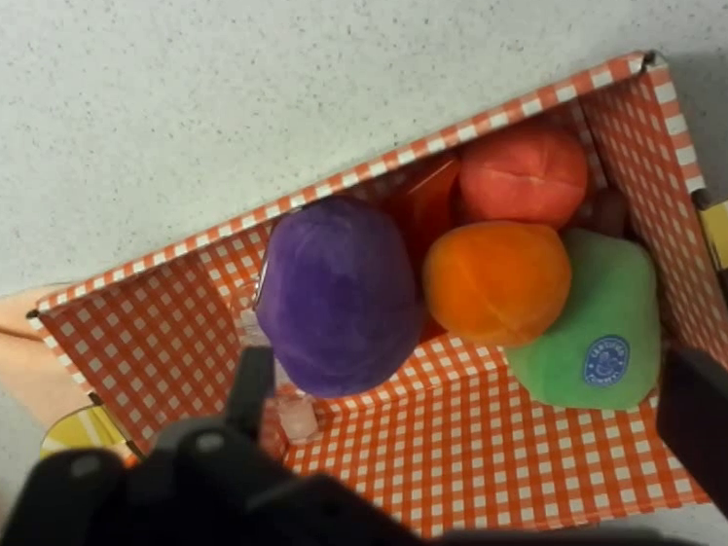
For this photo, is point (x=31, y=447) or point (x=645, y=211) closer to the camera?
=> point (x=645, y=211)
Distance from camera to point (x=309, y=529): does it exceed 6 centimetres? Return a boolean.
=> true
Tell me how far into the scene point (x=662, y=89) sits, measured from the camera. (in centimetres)
=> 21.7
Next, the distance between point (x=309, y=529) and point (x=31, y=447). (in centimetres)
=> 48.3
What distance is point (x=28, y=541) from the camera at (centimetres)?
=> 9.0
I want to know how far point (x=280, y=114) is from the camera. (in centimetres)
=> 34.7
Determine whether point (x=38, y=491) is located at a distance greater than 7 centimetres from the camera. Return a boolean.
=> true
How far does point (x=38, y=491) sit from point (x=645, y=211) (centimetres)?
=> 24.8
